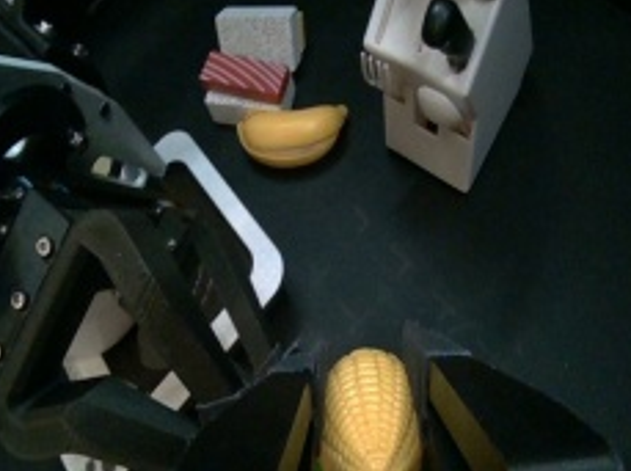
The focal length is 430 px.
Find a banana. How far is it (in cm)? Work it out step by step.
Position in the image: (282, 136)
Edges: (241, 142), (337, 133)
Size in pixels = sqrt((337 - 241)^2 + (142 - 133)^2) = 96 px
Real size ≈ 7.7 cm
Distance from the camera = focal length * real size / size in pixels = 430 * 7.7 / 96 = 34.5 cm
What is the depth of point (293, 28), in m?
0.357
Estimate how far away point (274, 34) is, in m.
0.355
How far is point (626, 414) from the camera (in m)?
0.254
